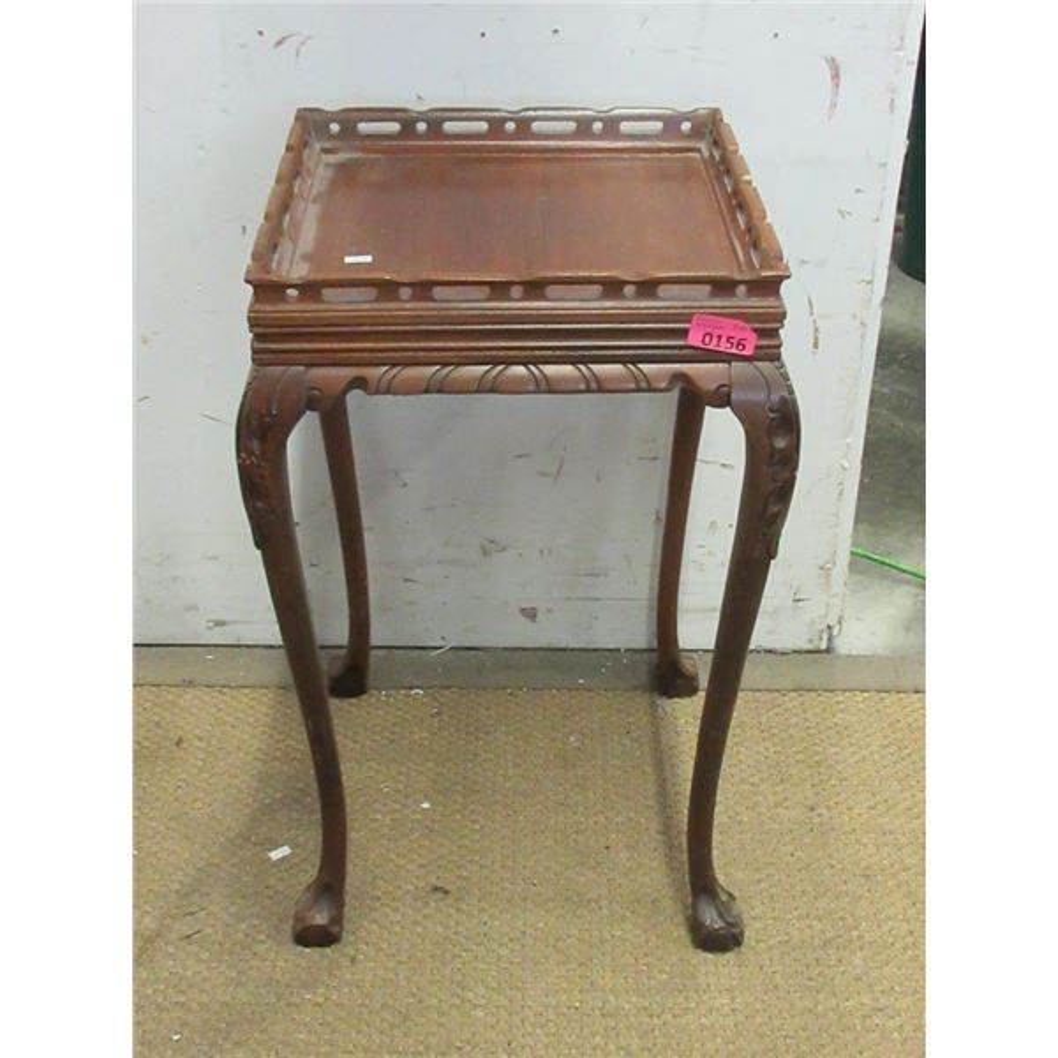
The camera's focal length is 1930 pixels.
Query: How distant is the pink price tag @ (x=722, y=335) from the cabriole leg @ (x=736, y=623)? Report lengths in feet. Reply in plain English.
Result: Taking depth into account, the cabriole leg @ (x=736, y=623) and the pink price tag @ (x=722, y=335) are 0.8 feet apart.
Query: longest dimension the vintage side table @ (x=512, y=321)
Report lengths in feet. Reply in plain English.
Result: End to end, the vintage side table @ (x=512, y=321) spans about 2.2 feet.
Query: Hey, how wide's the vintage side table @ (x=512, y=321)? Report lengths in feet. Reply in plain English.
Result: The span of the vintage side table @ (x=512, y=321) from edge to edge is 1.3 feet.
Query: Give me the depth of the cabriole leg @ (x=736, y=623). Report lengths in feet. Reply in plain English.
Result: The cabriole leg @ (x=736, y=623) appears at a camera distance of 5.0 feet.
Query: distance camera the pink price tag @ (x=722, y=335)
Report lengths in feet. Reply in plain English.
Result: The pink price tag @ (x=722, y=335) sits 4.6 feet from the camera.
